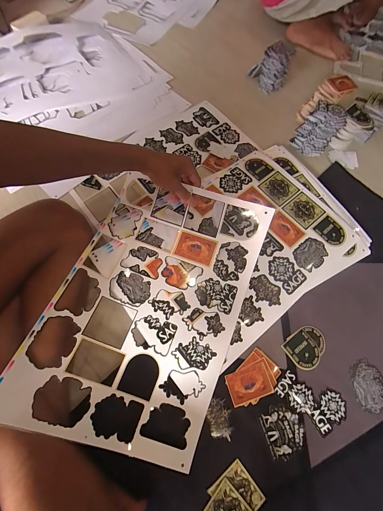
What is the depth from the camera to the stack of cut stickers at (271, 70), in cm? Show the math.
Edge pixels: (292, 44), (259, 87)
Actual size across the view ≈ 16.4 cm
Size in the image = √((292 − 259)² + (87 − 44)²) = 54 px
Focal length ≈ 230 px
Distance = focal length × actual size / size in the image = 230 × 16.4 / 54 = 69.9 cm
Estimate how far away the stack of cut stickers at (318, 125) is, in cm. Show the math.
Edge pixels: (340, 106), (299, 153)
Actual size across the view ≈ 16.4 cm
Size in the image = √((340 − 299)² + (153 − 106)²) = 62 px
Distance = focal length × actual size / size in the image = 230 × 16.4 / 62 = 60.8 cm
